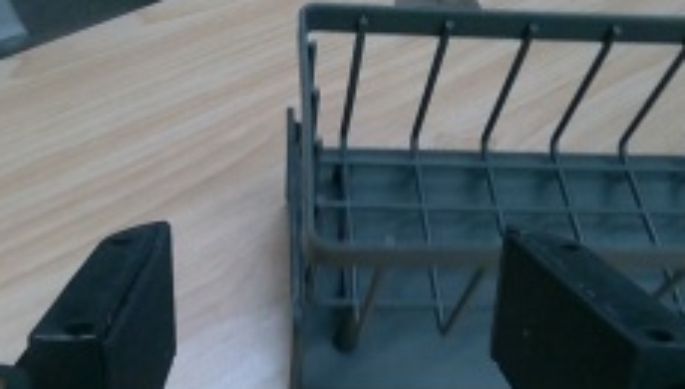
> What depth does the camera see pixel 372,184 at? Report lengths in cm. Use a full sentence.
The z-distance from the camera to pixel 372,184 is 26.2 centimetres.
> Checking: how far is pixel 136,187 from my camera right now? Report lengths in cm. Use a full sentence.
The estimated depth of pixel 136,187 from the camera is 28.5 centimetres.
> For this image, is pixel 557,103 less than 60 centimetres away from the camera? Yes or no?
yes
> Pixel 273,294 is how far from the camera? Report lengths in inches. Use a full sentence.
Pixel 273,294 lies at roughly 10.3 inches from the camera.
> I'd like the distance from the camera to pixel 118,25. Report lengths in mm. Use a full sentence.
From the viewpoint of this photo, pixel 118,25 is 349 millimetres away.
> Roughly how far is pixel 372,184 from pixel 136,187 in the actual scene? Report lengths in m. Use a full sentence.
The vector from pixel 372,184 to pixel 136,187 has a length of 0.107 metres.
